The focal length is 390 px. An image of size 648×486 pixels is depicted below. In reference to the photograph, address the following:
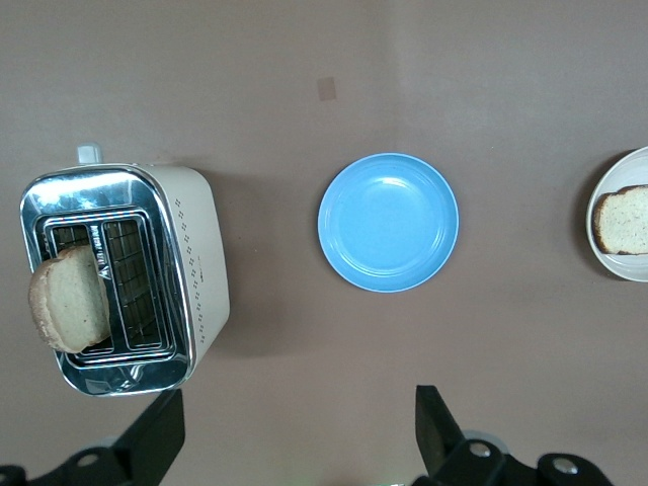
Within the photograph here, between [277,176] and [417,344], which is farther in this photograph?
[417,344]

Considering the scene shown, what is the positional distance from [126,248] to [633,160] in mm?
677

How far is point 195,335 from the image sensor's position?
431 mm

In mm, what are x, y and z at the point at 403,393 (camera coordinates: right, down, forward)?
(122, 235, 628)

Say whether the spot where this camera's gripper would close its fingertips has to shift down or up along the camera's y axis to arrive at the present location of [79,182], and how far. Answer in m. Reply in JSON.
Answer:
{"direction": "up", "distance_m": 0.125}

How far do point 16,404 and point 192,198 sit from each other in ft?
1.588

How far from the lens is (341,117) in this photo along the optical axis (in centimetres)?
54.7

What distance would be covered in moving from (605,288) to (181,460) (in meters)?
0.734

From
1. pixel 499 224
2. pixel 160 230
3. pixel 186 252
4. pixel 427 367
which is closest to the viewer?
pixel 160 230

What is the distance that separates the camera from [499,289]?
0.596m

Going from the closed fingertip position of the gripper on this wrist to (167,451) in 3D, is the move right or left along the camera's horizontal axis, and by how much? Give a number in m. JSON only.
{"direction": "left", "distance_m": 0.045}

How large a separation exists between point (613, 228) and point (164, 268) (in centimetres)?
60.6

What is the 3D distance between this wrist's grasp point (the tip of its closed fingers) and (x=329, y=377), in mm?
480

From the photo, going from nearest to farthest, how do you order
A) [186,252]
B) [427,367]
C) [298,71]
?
[186,252] < [298,71] < [427,367]

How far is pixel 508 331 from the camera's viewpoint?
0.610m

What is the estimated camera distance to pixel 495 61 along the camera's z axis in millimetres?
534

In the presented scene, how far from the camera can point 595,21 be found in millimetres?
526

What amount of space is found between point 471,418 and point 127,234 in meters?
0.581

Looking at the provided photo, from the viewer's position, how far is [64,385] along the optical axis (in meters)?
0.619

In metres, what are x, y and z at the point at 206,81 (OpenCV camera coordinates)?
(-0.166, -0.227, 0.535)

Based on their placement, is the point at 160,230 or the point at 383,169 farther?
the point at 383,169

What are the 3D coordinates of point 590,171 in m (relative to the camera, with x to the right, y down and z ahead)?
(0.382, -0.110, 0.564)

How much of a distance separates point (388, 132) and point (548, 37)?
0.816 feet

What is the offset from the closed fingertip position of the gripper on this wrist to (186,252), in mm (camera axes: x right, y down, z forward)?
(-141, -56, 259)

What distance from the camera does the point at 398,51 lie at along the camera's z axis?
1.741 feet

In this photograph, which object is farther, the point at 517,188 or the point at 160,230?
the point at 517,188

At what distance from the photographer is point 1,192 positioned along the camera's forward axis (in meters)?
0.559
